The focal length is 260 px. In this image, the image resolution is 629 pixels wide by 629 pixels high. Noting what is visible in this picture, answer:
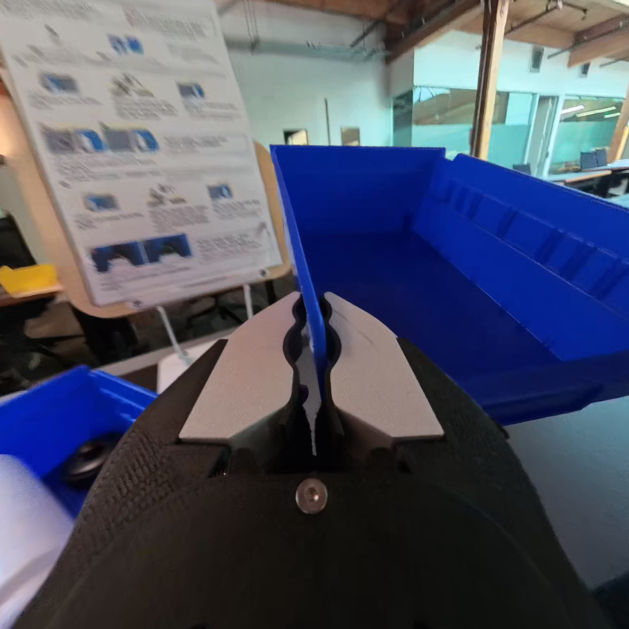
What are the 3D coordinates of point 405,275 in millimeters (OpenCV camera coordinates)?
(96, -41, 281)

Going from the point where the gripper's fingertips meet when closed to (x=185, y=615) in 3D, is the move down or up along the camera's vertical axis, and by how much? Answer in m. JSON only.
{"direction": "down", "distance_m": 0.052}

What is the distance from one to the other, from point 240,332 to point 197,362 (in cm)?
1.9

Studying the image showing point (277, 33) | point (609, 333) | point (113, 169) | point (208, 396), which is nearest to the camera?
point (208, 396)

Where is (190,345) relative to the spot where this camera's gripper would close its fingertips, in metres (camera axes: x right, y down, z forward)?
(-0.273, 0.079, 0.438)

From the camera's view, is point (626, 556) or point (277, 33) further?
point (277, 33)

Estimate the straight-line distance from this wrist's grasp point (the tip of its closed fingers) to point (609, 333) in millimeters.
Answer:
195

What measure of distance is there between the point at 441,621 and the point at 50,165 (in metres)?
0.517

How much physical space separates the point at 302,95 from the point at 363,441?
5.489m

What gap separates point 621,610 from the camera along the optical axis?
163mm

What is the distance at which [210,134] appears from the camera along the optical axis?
16.29 inches

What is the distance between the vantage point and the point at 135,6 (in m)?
0.377

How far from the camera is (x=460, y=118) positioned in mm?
4967

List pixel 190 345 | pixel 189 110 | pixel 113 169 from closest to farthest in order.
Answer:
pixel 113 169, pixel 189 110, pixel 190 345

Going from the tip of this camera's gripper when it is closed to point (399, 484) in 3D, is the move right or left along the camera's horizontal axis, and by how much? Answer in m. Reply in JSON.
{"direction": "right", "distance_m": 0.017}

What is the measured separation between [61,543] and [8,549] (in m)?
0.032

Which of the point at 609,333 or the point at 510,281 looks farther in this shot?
the point at 510,281

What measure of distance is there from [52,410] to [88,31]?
1.626ft

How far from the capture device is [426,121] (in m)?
4.815

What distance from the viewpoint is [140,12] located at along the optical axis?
37.9cm

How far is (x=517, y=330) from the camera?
0.222 meters

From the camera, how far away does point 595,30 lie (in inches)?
184.48

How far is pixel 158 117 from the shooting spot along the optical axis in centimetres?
38.4

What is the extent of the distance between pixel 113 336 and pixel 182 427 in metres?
2.204

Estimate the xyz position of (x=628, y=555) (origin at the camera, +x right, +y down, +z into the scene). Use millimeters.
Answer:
(236, 181, 198)

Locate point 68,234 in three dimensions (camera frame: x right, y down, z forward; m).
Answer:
(-0.324, -0.105, 0.349)

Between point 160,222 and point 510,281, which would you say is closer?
point 510,281
